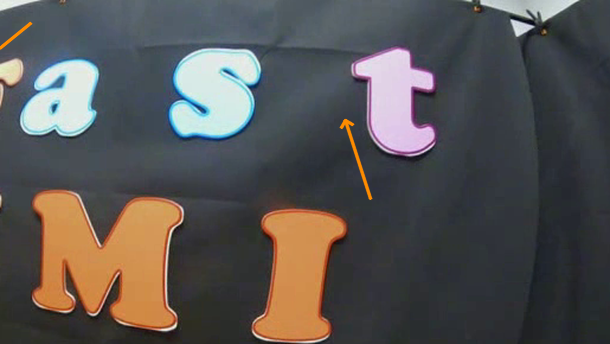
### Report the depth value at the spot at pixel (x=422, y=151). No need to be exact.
746 mm

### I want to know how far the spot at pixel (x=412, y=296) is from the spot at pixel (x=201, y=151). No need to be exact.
525 mm

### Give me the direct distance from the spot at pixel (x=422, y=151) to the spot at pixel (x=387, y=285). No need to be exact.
308 mm

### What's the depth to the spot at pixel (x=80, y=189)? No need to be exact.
697 mm

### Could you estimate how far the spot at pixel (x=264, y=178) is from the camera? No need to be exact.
717 mm

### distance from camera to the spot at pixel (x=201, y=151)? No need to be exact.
722 mm

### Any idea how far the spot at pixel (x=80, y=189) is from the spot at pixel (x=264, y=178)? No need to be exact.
393 mm

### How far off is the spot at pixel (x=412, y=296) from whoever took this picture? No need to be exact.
684 mm

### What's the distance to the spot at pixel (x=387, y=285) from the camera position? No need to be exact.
691 mm

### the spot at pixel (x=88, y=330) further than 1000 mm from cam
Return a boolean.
false

